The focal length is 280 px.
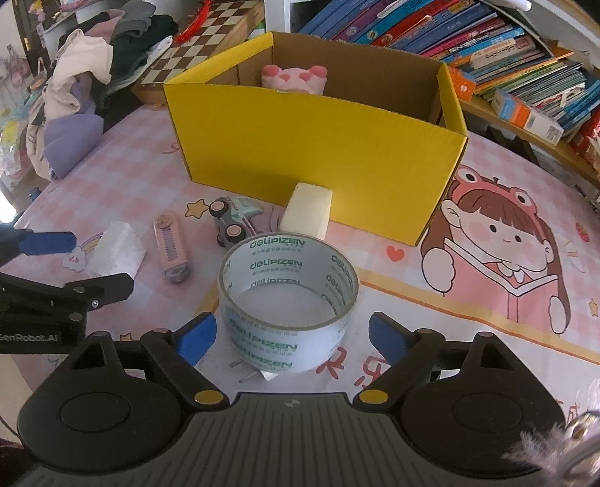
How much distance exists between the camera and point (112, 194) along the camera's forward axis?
0.284 metres

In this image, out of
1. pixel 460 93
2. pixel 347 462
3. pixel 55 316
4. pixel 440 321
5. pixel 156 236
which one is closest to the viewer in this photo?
pixel 347 462

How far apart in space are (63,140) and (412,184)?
18.47 inches

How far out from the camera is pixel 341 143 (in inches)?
7.10

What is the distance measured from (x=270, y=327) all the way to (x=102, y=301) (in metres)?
0.100

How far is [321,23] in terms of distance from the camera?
40.7 centimetres

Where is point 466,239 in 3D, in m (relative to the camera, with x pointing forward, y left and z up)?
(0.240, -0.175, 0.011)

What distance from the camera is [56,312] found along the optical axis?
0.307ft

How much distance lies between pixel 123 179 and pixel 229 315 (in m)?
0.268

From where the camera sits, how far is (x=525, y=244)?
9.23 inches

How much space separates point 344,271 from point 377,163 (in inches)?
3.14

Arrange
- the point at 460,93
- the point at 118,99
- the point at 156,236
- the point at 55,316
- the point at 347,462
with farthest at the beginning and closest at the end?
the point at 118,99
the point at 460,93
the point at 156,236
the point at 55,316
the point at 347,462

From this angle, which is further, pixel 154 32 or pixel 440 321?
pixel 154 32

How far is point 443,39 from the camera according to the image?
12.88 inches

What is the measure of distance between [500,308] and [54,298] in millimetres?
321

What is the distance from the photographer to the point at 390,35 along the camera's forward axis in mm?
372

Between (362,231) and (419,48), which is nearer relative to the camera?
(362,231)

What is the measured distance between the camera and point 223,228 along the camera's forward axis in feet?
0.677

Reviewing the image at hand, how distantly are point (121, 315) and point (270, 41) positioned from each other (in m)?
0.373

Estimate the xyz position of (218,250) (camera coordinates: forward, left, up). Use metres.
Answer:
(0.236, 0.062, 0.000)

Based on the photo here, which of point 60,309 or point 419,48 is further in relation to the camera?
point 419,48

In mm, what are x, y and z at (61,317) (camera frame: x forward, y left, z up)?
(93, 104, -31)

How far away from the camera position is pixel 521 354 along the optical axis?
169mm
